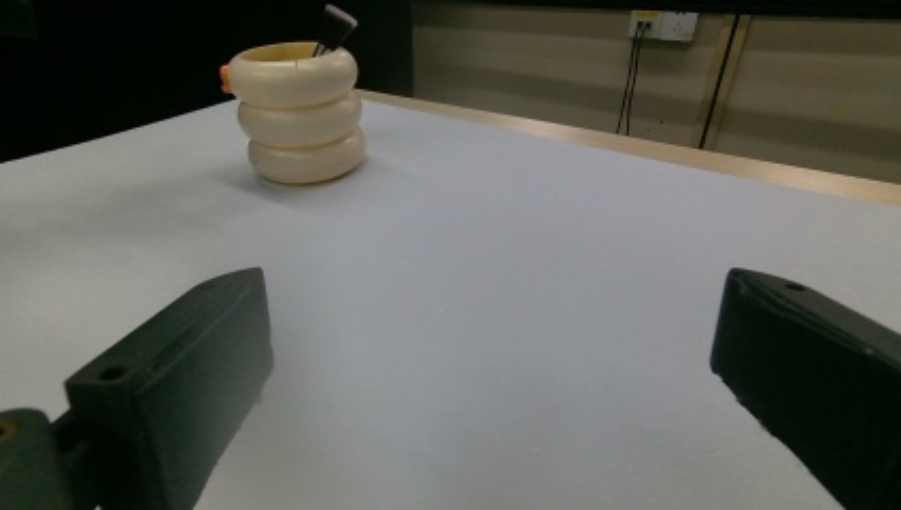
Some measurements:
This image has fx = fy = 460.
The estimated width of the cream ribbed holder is 98mm.
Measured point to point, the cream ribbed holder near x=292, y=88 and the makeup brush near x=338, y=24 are 73mm apart.
